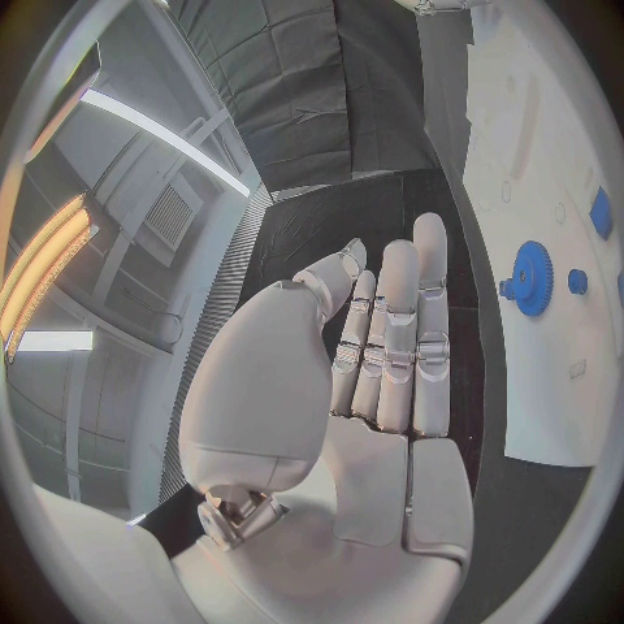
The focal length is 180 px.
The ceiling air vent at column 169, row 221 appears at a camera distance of 56.8 inches.
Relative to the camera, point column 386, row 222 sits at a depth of 34.1 inches.
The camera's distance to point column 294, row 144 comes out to 39.8 inches.
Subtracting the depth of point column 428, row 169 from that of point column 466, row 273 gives -9.4 inches.
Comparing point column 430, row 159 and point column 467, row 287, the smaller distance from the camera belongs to point column 467, row 287.
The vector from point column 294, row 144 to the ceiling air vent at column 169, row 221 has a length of 59.6 inches.
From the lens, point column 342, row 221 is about 39.7 inches away.
